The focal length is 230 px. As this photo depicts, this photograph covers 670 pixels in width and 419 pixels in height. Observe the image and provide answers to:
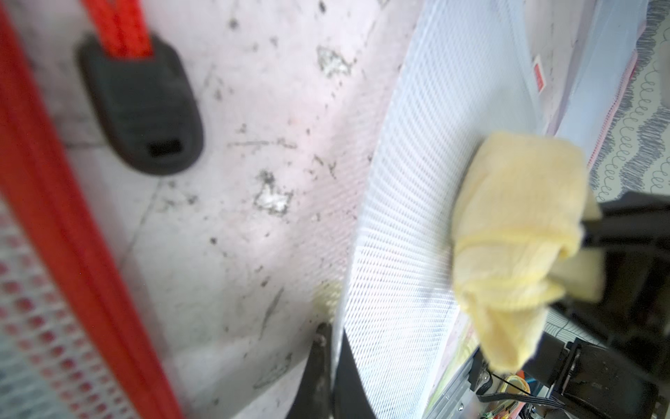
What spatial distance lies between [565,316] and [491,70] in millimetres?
124

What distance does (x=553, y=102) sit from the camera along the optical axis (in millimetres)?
194

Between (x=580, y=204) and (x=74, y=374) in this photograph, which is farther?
(x=580, y=204)

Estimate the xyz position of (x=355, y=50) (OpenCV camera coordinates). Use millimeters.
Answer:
(7, -40, 64)

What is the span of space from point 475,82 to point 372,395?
16.1 centimetres

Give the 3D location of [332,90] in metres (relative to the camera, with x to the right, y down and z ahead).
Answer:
(0.001, -0.029, 0.064)

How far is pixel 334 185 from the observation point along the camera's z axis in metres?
0.073

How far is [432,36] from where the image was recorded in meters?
0.079

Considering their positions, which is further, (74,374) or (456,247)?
(456,247)

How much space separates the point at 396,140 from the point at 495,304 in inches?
3.72

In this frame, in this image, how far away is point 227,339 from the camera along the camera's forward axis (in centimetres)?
6.5

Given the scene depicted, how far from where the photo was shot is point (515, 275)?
10.3cm

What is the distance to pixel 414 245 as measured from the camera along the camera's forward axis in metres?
0.113

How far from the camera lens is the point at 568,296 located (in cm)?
11.6

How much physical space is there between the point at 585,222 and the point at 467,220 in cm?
5.1

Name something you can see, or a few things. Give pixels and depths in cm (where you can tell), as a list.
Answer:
- red zipper (54,217)
- bunched yellow cloth (514,232): 10.1 cm
- thin sheet (417,217): 10.7 cm

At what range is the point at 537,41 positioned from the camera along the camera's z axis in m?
0.139

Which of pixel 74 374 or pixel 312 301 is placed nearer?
pixel 74 374
